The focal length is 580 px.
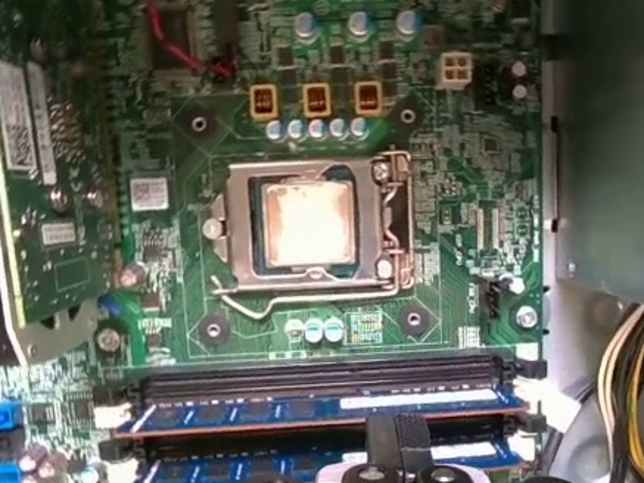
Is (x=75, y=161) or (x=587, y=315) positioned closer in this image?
(x=75, y=161)

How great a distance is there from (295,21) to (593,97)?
10.4cm

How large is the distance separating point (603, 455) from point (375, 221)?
0.141 metres

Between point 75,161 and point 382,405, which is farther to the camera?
point 382,405

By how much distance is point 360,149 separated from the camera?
21.3 centimetres

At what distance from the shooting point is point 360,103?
207mm

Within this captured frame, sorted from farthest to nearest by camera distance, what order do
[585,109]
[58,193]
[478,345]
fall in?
[478,345] → [585,109] → [58,193]

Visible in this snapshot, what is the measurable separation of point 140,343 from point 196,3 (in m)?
0.124

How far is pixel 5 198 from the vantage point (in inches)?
5.66

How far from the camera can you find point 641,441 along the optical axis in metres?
0.232

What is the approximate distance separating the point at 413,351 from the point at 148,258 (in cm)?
10.5

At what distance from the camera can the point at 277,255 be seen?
0.212m

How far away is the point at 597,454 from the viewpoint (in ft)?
0.768

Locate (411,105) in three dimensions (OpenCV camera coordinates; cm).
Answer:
(3.3, -4.9, 21.3)

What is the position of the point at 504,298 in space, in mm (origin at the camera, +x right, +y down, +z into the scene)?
(70, 22, 218)

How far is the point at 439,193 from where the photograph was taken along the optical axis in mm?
216

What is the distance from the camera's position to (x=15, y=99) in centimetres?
15.1

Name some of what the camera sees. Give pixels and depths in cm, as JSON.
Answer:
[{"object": "motherboard", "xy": [317, 140], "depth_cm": 21.2}]
